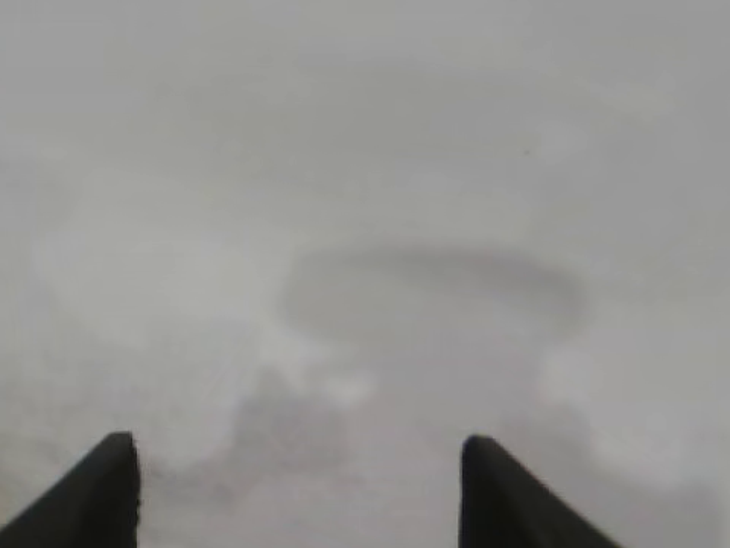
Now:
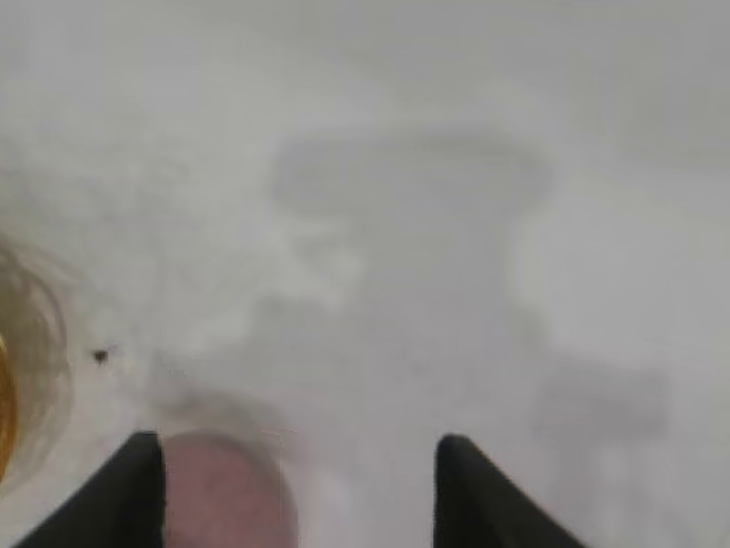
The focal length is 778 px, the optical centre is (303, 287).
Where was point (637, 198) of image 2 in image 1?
[653, 435]
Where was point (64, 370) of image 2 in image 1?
out of view
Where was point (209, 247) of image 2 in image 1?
[183, 515]
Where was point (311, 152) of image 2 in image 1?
[287, 403]
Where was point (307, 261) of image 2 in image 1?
[293, 525]
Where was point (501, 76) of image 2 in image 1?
[483, 310]
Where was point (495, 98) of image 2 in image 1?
[479, 332]
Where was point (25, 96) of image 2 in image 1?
out of view
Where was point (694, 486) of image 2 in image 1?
out of view
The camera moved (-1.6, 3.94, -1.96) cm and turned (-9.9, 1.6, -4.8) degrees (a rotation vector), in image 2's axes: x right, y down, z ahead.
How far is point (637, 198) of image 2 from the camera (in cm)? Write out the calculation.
Same point in image 1: (653, 435)
Lens distortion: small
Without the rotation = (653, 435) rotated by (9.9, -1.6, 4.8) degrees = (613, 325)
Disparity in y = 325 - 198 = 127 px
Pixels from centre = 325 - 287 = 38 px
Depth = (focal length * move down - pixels from centre * move ahead) / disparity = (778 * 3.94 - 38 * (-1.96)) / 127 = (3065.32 - (-74.48)) / 127 = 3139.8 / 127 = 24.7 cm
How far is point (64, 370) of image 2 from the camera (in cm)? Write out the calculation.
Same point in image 1: out of view, so can't triangulate
Depth: about 28.3 cm
